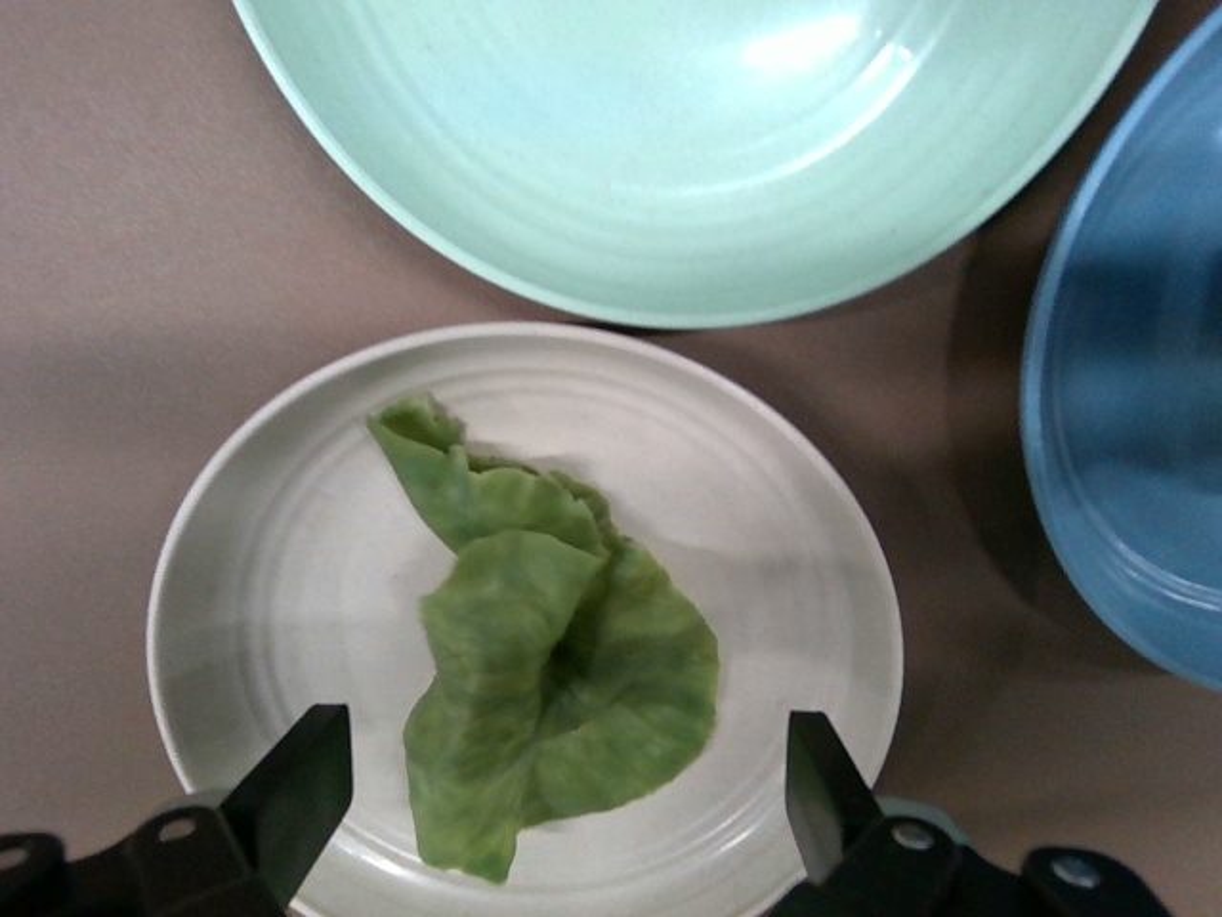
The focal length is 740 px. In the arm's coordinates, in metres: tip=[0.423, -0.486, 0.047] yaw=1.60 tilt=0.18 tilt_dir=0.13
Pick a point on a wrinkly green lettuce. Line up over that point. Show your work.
Wrinkly green lettuce: at (543, 660)
Going straight down, the gripper lands at: (575, 670)
Error right in the picture ≈ -0.008 m
Error up in the picture ≈ 0.006 m
Picture right, in the arm's axes = (cos(yaw), sin(yaw)) = (cos(1.60), sin(1.60)) = (-0.029, 1.000)
Picture up, in the arm's axes = (-sin(yaw), cos(yaw)) = (-1.000, -0.029)
Move = error right · picture right + error up · picture up = -0.008 · (-0.029, 1.000) + 0.006 · (-1.000, -0.029) = (-0.006, -0.008) m
Target = tip + move = (0.423, -0.486) + (-0.006, -0.008) = (0.417, -0.494) m
Distance to move = √((-0.006)² + (-0.008)²) = 0.010 m
Lined up before the move (within 0.02 m)? 0.010 < 0.02, so yes
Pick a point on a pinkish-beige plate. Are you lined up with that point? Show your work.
Pinkish-beige plate: at (268, 554)
Going straight down, the gripper lands at: (575, 670)
Error right in the picture ≈ -0.082 m
Error up in the picture ≈ 0.029 m
Picture right, in the arm's axes = (cos(yaw), sin(yaw)) = (cos(1.60), sin(1.60)) = (-0.029, 1.000)
Picture up, in the arm's axes = (-sin(yaw), cos(yaw)) = (-1.000, -0.029)
Move = error right · picture right + error up · picture up = -0.082 · (-0.029, 1.000) + 0.029 · (-1.000, -0.029) = (-0.027, -0.083) m
Target = tip + move = (0.423, -0.486) + (-0.027, -0.083) = (0.396, -0.569) m
Distance to move = √((-0.027)² + (-0.083)²) = 0.087 m
Lined up (within 0.02 m)? 0.087 ≥ 0.02, so no
